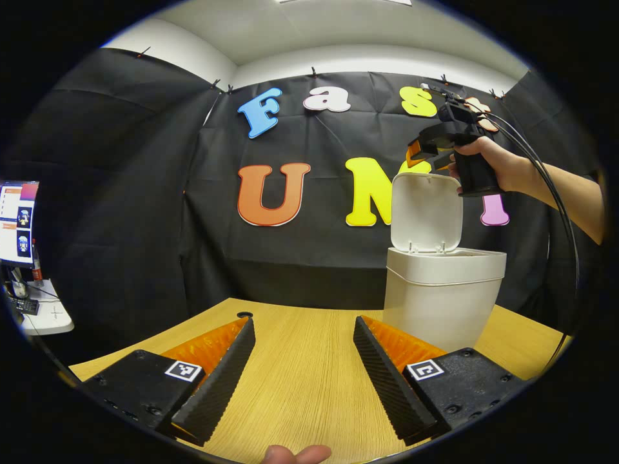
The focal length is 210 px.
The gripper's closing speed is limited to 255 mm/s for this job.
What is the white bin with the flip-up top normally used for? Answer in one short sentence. It is normally used for holding trash until it is thrown out.
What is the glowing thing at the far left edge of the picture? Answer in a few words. A computer screen
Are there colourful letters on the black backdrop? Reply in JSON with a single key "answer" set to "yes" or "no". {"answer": "yes"}
How far into the scene is point (293, 203), counting from the camera? No need to be exact. 77cm
From where this photo was taken, how far away is the wooden table at (297, 374)? No need to be exact. 31cm
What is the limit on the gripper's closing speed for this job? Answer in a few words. 255 mm/s
